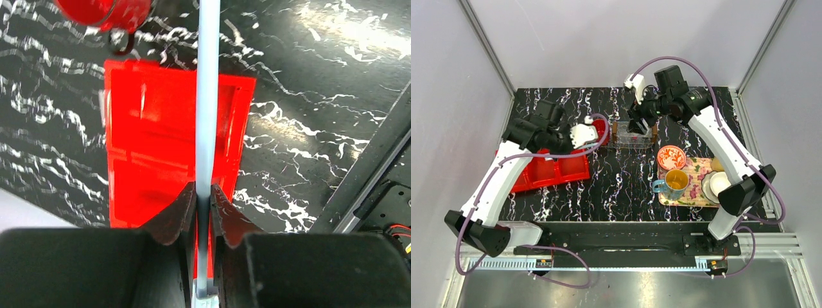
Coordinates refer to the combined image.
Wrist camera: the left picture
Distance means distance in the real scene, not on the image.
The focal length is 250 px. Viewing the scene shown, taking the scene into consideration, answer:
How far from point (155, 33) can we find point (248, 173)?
24.5 cm

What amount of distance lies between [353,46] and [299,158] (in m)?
0.15

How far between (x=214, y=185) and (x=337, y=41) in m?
0.27

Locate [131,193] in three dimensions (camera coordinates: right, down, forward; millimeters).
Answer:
(-125, 62, 420)

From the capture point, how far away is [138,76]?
1.184 ft

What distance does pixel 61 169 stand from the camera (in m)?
0.49

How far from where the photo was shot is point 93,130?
436 millimetres

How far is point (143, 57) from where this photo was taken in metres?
0.37

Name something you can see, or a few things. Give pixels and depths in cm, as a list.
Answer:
- toothbrush (207, 96): 10.7 cm

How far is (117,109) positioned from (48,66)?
0.19 meters

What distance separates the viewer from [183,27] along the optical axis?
33.7 cm

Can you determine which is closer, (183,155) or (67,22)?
(183,155)

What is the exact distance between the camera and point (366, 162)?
0.34 m

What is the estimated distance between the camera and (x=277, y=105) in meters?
0.34

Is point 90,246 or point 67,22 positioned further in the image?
point 67,22

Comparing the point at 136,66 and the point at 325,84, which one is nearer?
the point at 136,66

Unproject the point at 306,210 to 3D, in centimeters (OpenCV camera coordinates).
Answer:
(15.6, 8.5, 38.8)

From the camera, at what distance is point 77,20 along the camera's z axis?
281mm
